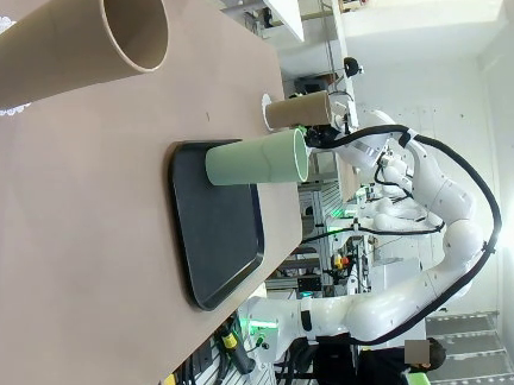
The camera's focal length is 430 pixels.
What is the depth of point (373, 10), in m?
3.77
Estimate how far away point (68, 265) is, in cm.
39.8
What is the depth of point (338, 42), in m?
3.56
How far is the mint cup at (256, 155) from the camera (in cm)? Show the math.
True span: about 7.0 cm
Edge pixels: (255, 139), (258, 183)
Span in pixels = sqrt((258 - 255)^2 + (183 - 139)^2) = 44 px
Distance = focal length * true span / span in pixels = 430 * 7.0 / 44 = 68.4 cm
